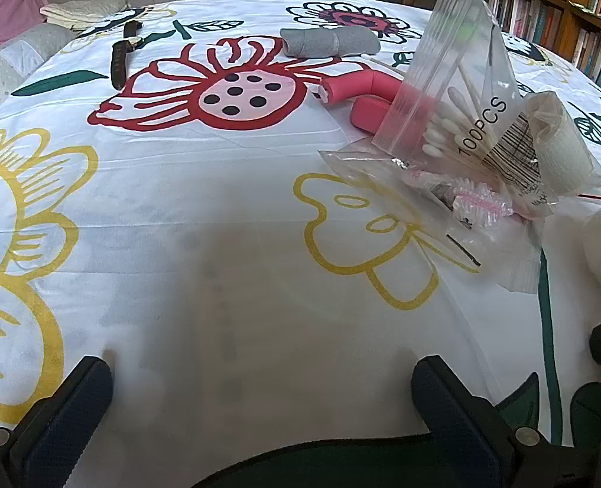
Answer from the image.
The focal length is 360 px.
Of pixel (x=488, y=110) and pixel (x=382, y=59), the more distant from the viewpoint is pixel (x=382, y=59).
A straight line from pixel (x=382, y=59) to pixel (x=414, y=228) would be 19.4 cm long.
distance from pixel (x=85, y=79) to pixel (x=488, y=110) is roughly 28.9 cm
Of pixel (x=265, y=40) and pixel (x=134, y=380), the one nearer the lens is pixel (x=134, y=380).
